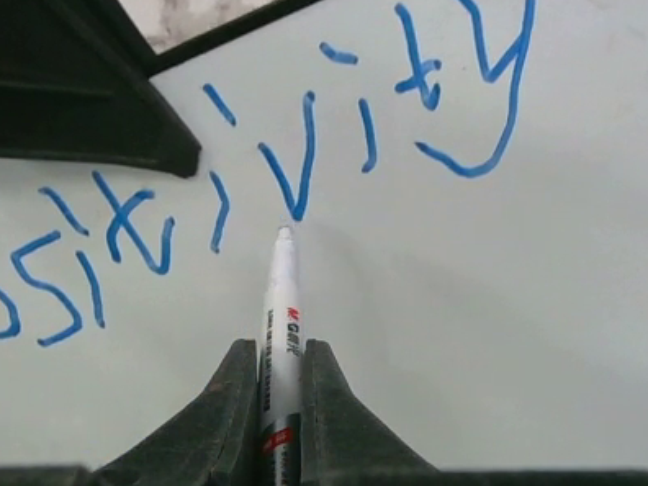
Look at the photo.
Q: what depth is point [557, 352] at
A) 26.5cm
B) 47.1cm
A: A
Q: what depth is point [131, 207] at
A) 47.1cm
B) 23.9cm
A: B
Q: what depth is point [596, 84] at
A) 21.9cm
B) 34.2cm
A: A
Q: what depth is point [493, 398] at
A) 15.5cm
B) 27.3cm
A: B
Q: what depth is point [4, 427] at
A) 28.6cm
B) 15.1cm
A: A
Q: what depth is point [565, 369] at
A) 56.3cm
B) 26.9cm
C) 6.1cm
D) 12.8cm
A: B
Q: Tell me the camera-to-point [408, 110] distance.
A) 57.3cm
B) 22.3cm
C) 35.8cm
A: B
